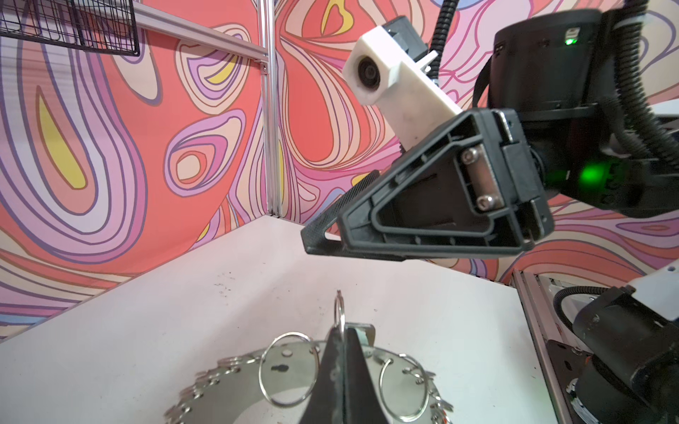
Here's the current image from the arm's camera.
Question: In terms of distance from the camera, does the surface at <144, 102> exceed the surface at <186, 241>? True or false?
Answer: false

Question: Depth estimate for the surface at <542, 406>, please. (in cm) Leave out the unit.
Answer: 30.3

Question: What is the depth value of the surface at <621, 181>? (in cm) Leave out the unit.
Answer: 15.5

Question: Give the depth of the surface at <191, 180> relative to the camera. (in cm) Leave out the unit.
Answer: 59.2

